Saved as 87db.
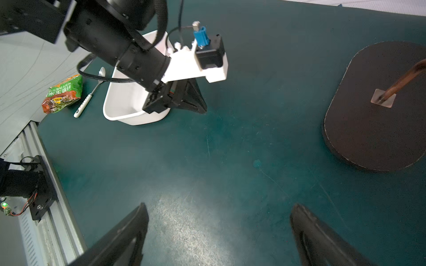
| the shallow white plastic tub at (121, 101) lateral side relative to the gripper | left |
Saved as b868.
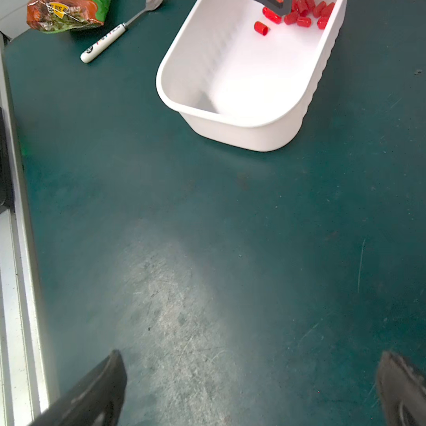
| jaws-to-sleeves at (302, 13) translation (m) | right: 0.071, then up: 0.162, then forward: 0.371 |
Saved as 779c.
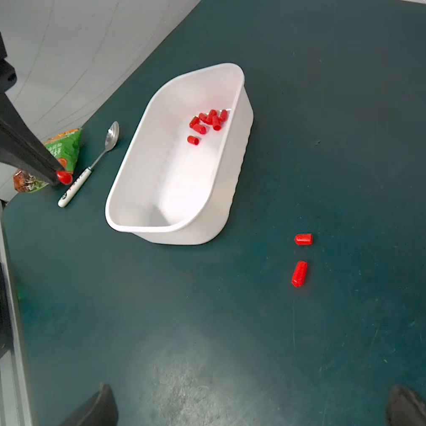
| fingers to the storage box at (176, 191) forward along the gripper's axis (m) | 0.364 |
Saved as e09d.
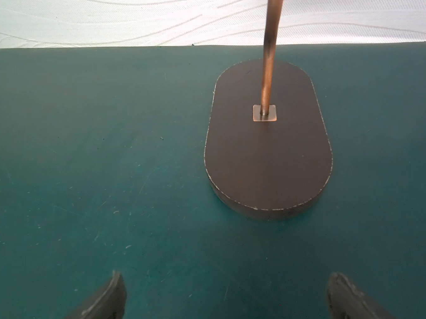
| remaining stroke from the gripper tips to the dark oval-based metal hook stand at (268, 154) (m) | 0.131 |
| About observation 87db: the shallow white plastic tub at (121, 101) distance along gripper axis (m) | 0.343 |
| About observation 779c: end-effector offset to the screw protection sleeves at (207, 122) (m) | left: 0.066, then up: 0.051, then forward: 0.434 |
